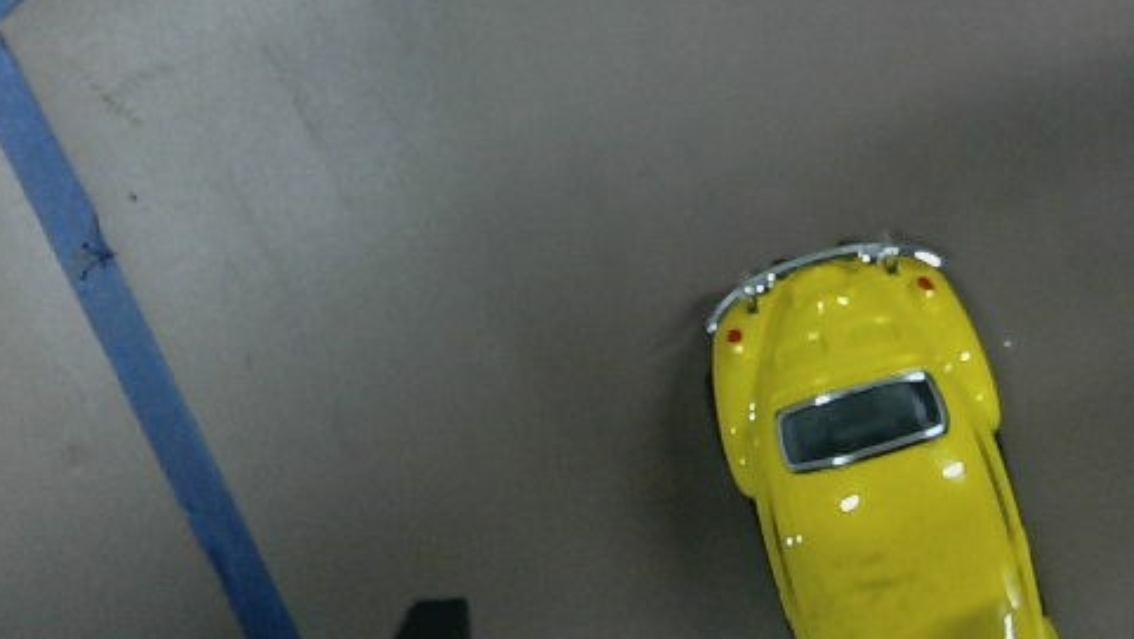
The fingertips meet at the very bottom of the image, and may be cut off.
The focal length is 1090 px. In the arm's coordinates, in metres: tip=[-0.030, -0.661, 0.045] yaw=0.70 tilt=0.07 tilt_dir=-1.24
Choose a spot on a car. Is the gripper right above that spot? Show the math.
Car: at (856, 404)
Going straight down, the gripper lands at: (789, 587)
Gap right in the image: about 0.010 m
Gap up in the image: about 0.029 m
Image right, in the arm's axes = (cos(yaw), sin(yaw)) = (cos(0.70), sin(0.70)) = (0.765, 0.644)
Image up, in the arm's axes = (-sin(yaw), cos(yaw)) = (-0.644, 0.765)
Move = gap right * image right + gap up * image up = 0.010 * (0.765, 0.644) + 0.029 * (-0.644, 0.765) = (-0.011, 0.029) m
Target = tip + move = (-0.030, -0.661) + (-0.011, 0.029) = (-0.041, -0.632) m
Length of the move = sqrt((-0.011)^2 + 0.029^2) = 0.031 m
Lined up (within 0.02 m)? 0.031 >= 0.02, so no
